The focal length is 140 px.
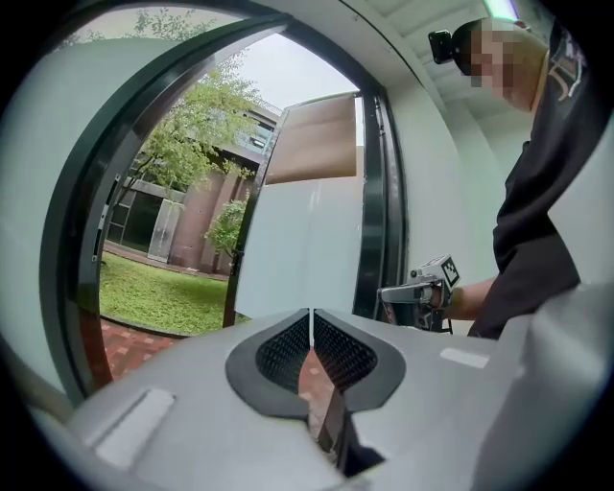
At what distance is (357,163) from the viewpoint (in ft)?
2.072

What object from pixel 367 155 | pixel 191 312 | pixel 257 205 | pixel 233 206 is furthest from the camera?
pixel 233 206

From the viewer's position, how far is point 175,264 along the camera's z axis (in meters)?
4.194

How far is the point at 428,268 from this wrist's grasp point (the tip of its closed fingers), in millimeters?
286

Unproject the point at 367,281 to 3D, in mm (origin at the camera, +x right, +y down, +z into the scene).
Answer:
(219, 137, 500)

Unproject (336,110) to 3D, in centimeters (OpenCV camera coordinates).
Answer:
(19.2, -91.2, 77.0)

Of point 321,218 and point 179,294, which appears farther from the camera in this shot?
point 179,294

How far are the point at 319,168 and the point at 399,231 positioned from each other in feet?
1.657

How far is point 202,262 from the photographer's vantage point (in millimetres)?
4728

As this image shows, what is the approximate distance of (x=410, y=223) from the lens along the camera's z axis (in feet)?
1.751

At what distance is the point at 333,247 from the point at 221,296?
3.333 meters

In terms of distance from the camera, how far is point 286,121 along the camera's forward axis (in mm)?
938

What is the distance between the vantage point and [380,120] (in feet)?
2.106

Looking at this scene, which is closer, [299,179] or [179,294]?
[299,179]

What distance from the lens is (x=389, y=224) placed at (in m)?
0.534

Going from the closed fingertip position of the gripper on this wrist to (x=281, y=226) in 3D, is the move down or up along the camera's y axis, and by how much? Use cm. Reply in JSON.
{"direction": "up", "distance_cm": 14.3}

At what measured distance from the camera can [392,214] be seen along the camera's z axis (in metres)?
0.535

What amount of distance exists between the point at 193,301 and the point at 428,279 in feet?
10.608

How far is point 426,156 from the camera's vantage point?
54.8cm

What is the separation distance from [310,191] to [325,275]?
0.424 metres

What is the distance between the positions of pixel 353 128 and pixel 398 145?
0.269 metres

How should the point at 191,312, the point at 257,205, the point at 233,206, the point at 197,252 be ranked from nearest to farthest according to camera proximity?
the point at 257,205 → the point at 191,312 → the point at 233,206 → the point at 197,252

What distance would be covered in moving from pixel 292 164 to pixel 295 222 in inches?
15.00

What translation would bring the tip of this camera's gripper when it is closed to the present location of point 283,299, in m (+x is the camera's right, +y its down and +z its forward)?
(-0.122, 0.205, 0.532)

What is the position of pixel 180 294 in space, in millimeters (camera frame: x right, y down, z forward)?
(-2517, 1007, 2238)

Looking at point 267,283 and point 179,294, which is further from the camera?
point 179,294

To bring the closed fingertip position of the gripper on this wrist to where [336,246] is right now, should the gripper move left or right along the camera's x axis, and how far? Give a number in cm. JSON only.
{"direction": "right", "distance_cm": 11.0}
